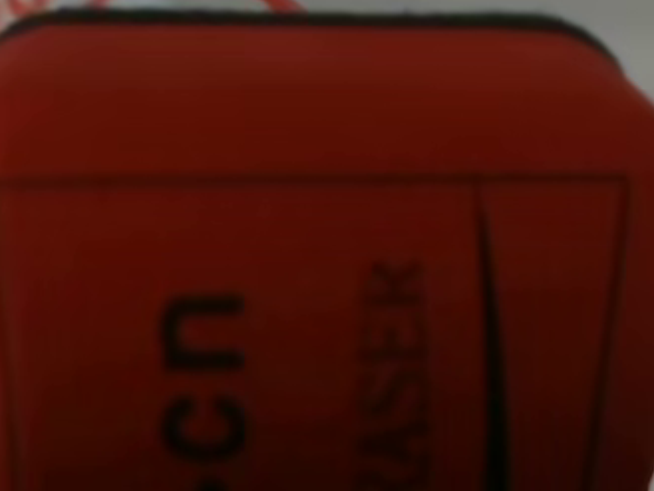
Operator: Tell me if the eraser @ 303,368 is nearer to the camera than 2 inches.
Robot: no
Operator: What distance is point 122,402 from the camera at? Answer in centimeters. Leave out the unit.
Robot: 9.1
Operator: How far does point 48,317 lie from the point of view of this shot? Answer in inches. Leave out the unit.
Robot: 3.5
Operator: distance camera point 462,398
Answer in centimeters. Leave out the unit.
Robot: 9.4
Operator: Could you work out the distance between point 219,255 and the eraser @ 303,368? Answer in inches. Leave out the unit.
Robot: 0.4
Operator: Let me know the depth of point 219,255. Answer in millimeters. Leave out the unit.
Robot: 89
